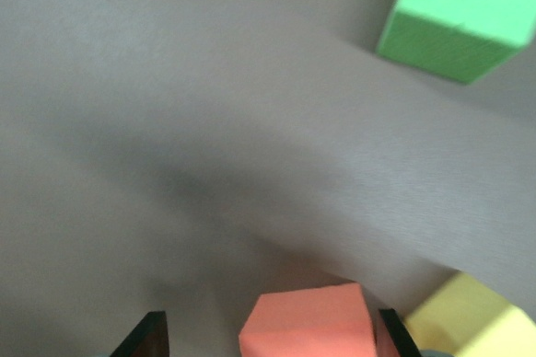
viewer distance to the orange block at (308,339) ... 0.161 m
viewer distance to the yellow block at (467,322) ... 0.165 m
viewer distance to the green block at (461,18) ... 0.155 m
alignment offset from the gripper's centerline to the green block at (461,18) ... right: 0.083 m, then up: 0.134 m
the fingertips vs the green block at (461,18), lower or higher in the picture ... lower
